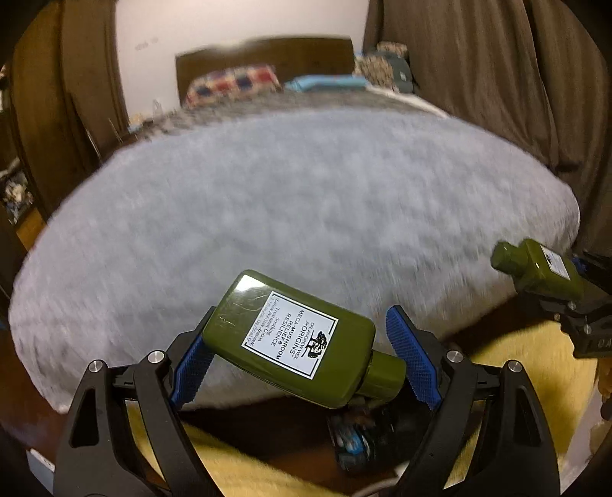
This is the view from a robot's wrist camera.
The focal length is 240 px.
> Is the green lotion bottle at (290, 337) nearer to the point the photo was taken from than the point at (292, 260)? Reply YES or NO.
YES.
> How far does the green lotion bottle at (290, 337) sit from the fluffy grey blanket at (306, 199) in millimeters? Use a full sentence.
The direct distance between the fluffy grey blanket at (306, 199) and the green lotion bottle at (290, 337) works out to 229 millimetres.
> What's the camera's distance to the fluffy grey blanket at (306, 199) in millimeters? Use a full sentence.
The z-distance from the camera to the fluffy grey blanket at (306, 199) is 293 millimetres.
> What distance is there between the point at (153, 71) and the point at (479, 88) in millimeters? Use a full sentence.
The actual distance between the point at (153, 71) and the point at (479, 88) is close to 2258 millimetres.
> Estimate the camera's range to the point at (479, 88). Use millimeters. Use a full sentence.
From where the picture was taken, the point at (479, 88) is about 726 millimetres away.
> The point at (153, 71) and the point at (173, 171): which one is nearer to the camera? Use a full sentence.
Of the point at (153, 71) and the point at (173, 171), the shallower in depth is the point at (173, 171).
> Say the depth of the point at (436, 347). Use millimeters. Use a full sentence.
The camera's distance to the point at (436, 347) comes out to 76 millimetres.
